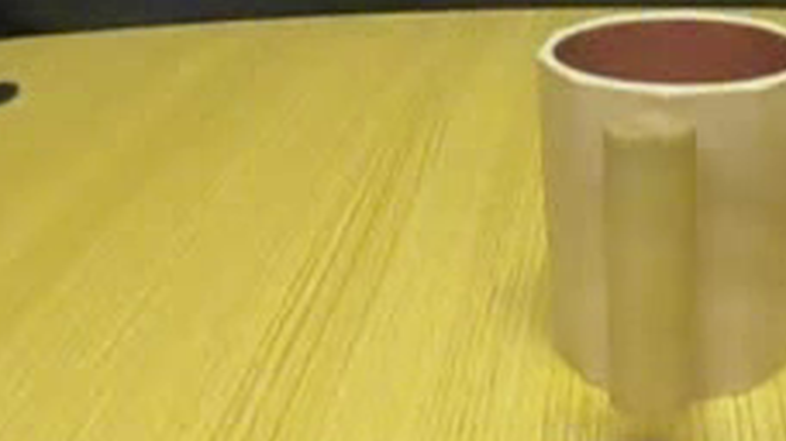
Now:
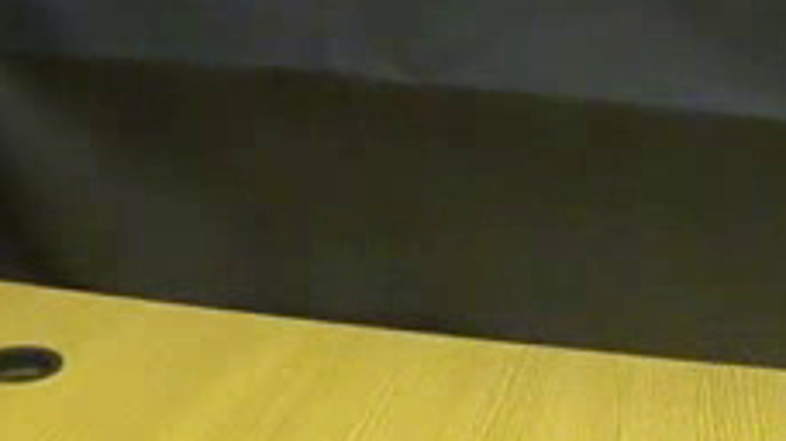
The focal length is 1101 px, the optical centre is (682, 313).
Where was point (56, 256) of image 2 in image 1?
[7, 2]
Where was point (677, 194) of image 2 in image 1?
out of view
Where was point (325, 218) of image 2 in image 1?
out of view
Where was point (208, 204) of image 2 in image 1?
out of view
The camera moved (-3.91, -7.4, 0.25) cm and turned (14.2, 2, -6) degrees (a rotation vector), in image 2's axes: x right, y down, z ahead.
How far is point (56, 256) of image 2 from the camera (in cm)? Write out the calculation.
Match in image 1: (7, 2)
Lens distortion: too large to triangulate
Depth ≈ 63.9 cm
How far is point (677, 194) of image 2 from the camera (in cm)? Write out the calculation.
Match in image 1: out of view, so can't triangulate
Depth ≈ 63.7 cm
